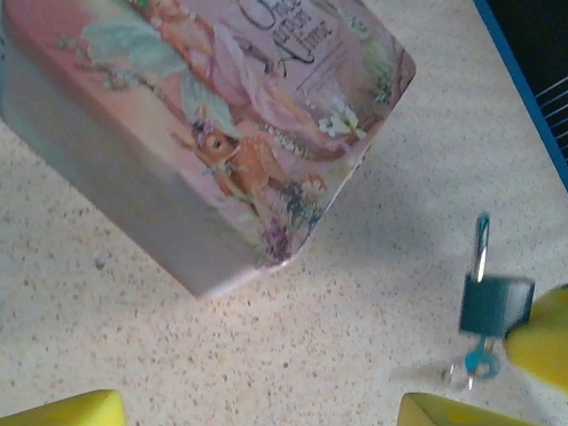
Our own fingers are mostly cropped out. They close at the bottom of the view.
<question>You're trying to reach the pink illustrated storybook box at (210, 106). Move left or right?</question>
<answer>Left</answer>
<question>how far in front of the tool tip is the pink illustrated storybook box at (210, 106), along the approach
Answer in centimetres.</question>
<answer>Roughly 17.0 cm</answer>
